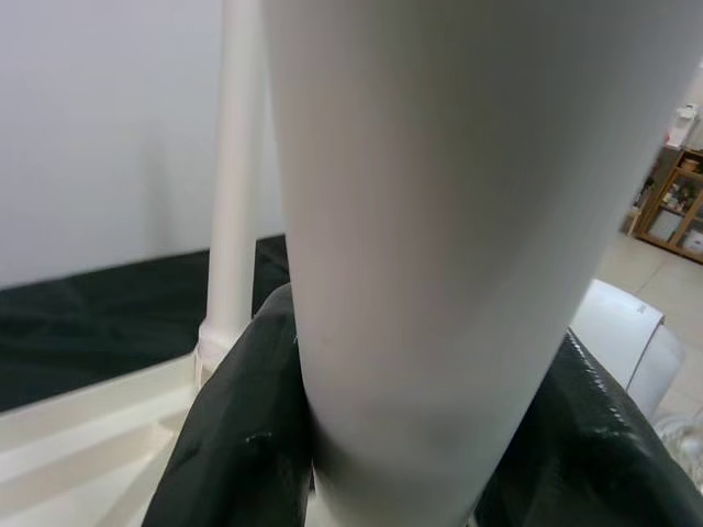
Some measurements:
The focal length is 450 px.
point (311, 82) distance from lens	49 mm.
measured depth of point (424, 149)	48 mm.
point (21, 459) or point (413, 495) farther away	Point (21, 459).
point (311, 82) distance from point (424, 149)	15 mm.
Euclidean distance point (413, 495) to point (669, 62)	59 mm.
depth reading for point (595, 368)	64 mm.
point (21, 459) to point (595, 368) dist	438 mm.
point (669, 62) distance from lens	44 mm.
